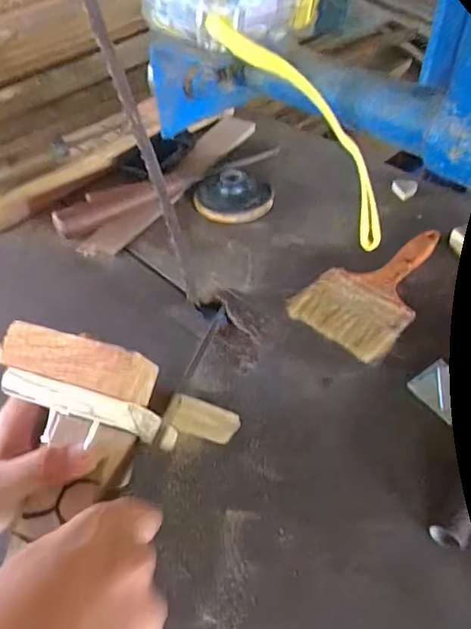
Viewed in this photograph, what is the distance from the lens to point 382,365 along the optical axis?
39.4cm

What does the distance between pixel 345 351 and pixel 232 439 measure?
0.122 meters

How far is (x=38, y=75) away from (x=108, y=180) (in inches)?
39.77

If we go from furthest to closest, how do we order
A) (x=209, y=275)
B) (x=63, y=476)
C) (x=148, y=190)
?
1. (x=148, y=190)
2. (x=209, y=275)
3. (x=63, y=476)

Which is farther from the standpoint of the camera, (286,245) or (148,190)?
(148,190)

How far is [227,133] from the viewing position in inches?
25.87

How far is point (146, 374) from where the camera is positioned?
258mm

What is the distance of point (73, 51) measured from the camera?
4.392 ft

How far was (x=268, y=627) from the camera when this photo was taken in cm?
28.2

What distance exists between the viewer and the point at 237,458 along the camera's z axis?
1.142 feet

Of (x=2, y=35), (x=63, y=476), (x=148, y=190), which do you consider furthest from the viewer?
(x=2, y=35)

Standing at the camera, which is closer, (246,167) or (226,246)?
(226,246)

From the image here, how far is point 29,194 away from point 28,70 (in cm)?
99.1

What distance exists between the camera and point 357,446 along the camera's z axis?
353mm

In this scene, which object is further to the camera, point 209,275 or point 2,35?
point 2,35

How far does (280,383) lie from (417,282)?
174 millimetres

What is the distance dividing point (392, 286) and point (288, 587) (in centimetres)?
26.6

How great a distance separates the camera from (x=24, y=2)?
1.313m

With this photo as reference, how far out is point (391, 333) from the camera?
0.405 meters

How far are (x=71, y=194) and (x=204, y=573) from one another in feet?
1.432

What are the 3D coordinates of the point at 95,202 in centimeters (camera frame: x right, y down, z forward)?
(-15.8, -12.6, 54.1)

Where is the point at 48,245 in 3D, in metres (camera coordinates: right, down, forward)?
(-0.205, -0.076, 0.525)

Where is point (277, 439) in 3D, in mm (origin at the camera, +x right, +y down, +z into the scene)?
(31, 93, 359)
